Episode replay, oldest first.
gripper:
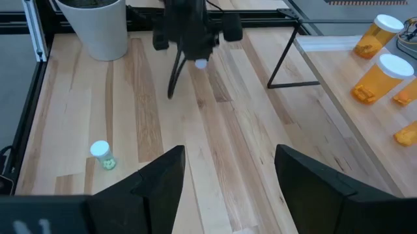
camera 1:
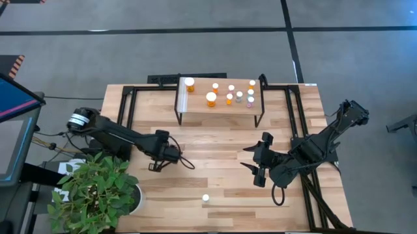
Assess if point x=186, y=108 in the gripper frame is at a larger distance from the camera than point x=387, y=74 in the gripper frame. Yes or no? Yes.
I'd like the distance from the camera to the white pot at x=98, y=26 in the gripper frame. Roughly 42.7 centimeters.
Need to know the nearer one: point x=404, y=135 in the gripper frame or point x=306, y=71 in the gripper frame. Point x=404, y=135 in the gripper frame.
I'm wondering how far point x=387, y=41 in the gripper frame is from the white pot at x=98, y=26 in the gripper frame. Roughly 54.9 centimeters.
